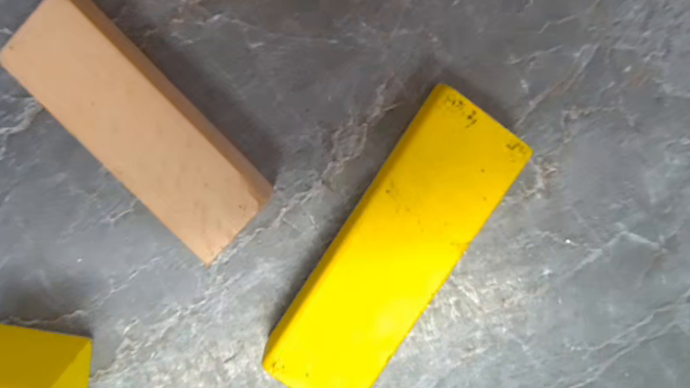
### To shift the view from the long yellow bar @ <443, 181> toward the plain tan wooden bar @ <78, 64>, should the camera pan left or right? Format: JSON
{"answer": "left"}

### Suppose each object is pasted where the other one was. Is the long yellow bar @ <443, 181> now to the right or left of the plain tan wooden bar @ <78, 64>? Format: JSON
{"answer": "left"}

### A horizontal line sweeps up the photo from the bottom edge. Which of the long yellow bar @ <443, 181> or the plain tan wooden bar @ <78, 64> does it touch first? Format: JSON
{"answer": "the long yellow bar"}

### With a dark bar growing down from the image's top, would the plain tan wooden bar @ <78, 64> stay uncovered longer than the long yellow bar @ <443, 181>? Format: JSON
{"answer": "no"}

